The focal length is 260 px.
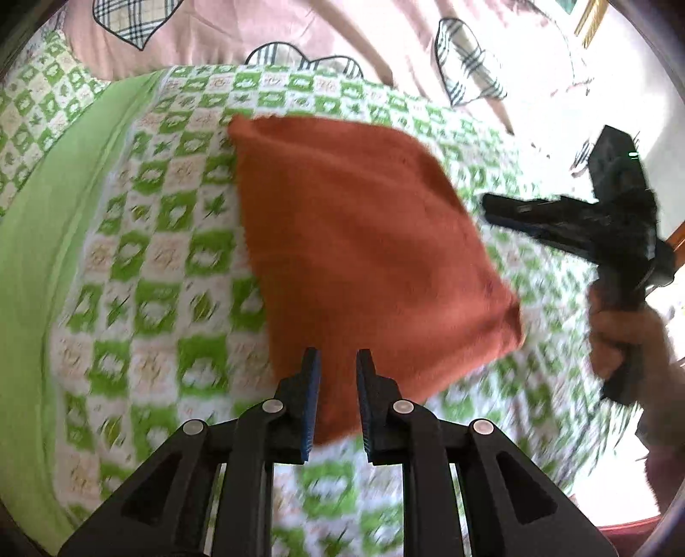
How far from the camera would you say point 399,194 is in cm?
21.4

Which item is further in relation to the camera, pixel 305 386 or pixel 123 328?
pixel 123 328

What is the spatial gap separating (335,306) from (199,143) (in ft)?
0.810

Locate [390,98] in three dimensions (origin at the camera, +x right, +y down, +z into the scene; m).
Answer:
(0.086, -0.310, 0.345)

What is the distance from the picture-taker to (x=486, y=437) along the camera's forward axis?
62mm

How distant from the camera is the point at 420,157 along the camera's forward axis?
0.805 feet

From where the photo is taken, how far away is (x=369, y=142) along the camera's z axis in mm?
244

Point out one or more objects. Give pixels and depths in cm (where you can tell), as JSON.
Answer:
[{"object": "green-and-white checked bedcover", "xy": [162, 274], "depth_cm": 18.5}, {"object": "plain green band", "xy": [46, 223]}, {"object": "rust-orange cloth", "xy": [351, 256], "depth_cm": 17.9}]

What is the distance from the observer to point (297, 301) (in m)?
0.167

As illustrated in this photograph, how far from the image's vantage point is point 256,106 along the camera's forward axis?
0.899 feet

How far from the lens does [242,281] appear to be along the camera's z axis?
7.97 inches

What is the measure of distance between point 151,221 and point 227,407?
0.585 ft

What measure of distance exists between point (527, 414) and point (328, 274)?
261mm

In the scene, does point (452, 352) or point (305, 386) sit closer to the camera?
point (305, 386)

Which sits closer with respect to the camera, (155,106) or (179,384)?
(179,384)

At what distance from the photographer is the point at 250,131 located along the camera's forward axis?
225mm

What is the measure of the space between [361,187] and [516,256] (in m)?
0.238

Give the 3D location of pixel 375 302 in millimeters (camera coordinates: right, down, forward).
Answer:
(24, 9, 166)
